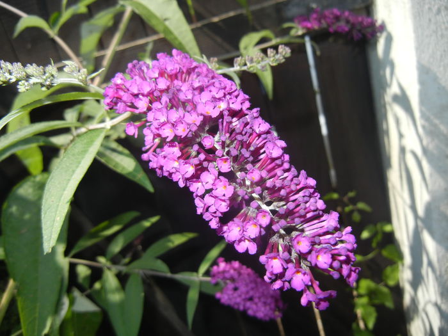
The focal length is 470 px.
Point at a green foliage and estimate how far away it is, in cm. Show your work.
Position in the image: (67, 184)
Opposite edges: (44, 250), (93, 130)
Apparent span = √((93 - 44)² + (250 - 130)²) = 130 px
Actual span ≈ 6.1 cm
Depth = focal length × actual span / apparent span = 470 × 6.1 / 130 = 22.1 cm
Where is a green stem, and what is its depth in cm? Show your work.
Position in the image: (136, 271)
Opposite edges: (68, 260), (209, 281)
Apparent span = √((209 - 68)² + (281 - 260)²) = 143 px
Actual span ≈ 10.7 cm
Depth = focal length × actual span / apparent span = 470 × 10.7 / 143 = 35.2 cm
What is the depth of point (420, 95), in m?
0.315
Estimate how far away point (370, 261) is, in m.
0.444
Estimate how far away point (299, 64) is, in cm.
38.3
